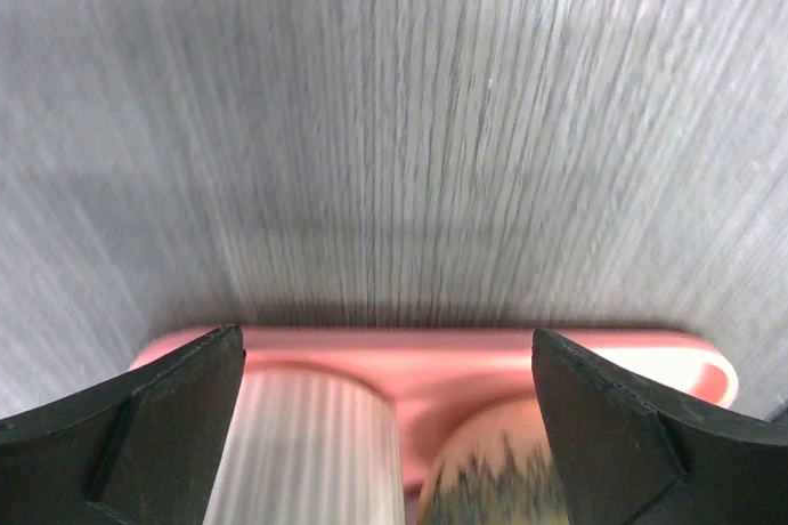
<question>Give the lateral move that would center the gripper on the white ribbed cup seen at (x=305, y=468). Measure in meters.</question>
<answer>left by 0.023</answer>
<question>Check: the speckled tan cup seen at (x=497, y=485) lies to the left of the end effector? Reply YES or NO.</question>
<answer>NO</answer>
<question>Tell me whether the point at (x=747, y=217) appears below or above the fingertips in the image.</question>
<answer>above</answer>
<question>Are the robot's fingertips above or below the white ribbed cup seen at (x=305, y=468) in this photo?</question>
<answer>above</answer>
